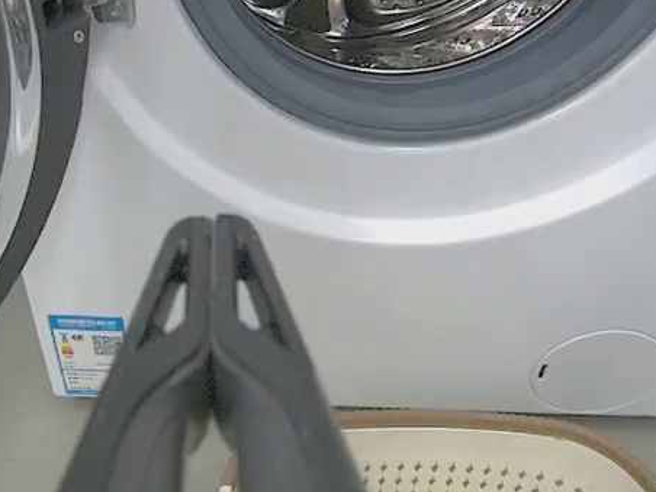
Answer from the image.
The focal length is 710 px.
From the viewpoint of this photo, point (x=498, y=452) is 55.0 centimetres away.
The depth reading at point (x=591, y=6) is 48.5 centimetres.
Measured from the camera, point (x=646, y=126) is 51.6 centimetres away.
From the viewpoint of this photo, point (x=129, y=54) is 46.4 centimetres away.
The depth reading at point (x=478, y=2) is 78.1 centimetres.
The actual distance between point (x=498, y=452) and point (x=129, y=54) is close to 38.8 centimetres.
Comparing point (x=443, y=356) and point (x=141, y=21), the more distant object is point (x=443, y=356).
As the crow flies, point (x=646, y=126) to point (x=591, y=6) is 9.3 centimetres.
